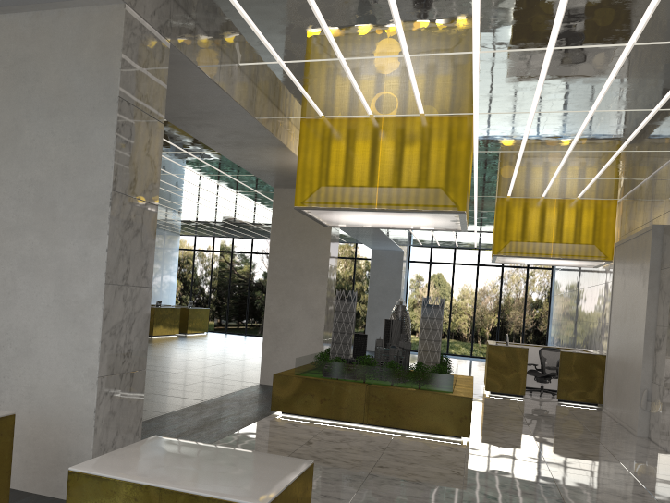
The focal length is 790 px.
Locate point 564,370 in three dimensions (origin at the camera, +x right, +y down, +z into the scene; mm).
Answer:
(6276, 3447, 25287)

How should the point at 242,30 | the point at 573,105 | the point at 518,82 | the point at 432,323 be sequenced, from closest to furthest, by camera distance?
the point at 242,30 → the point at 518,82 → the point at 573,105 → the point at 432,323

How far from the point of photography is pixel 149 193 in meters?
9.16

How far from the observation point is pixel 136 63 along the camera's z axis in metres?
8.60

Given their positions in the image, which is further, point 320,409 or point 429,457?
point 320,409

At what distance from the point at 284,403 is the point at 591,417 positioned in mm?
9544

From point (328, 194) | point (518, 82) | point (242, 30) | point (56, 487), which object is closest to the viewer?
point (56, 487)

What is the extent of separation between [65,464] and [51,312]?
5.41ft

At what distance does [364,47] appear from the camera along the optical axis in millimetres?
11597

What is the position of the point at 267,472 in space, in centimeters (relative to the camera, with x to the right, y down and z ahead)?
(-45, 151, 543)

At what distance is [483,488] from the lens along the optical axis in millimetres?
11555

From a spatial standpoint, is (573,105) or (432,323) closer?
(573,105)

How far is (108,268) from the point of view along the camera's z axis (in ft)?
26.7

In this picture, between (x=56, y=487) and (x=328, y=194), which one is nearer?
(x=56, y=487)

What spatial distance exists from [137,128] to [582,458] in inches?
409

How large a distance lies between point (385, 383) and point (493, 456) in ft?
8.27

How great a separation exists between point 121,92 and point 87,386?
10.4ft

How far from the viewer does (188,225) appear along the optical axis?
41458mm

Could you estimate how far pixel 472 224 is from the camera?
112ft

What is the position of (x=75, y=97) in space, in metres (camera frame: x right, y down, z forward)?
(-2.74, -1.70, 8.27)

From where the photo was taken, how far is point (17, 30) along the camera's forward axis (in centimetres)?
845

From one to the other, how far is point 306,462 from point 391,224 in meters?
12.5

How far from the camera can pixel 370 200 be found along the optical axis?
15686 millimetres
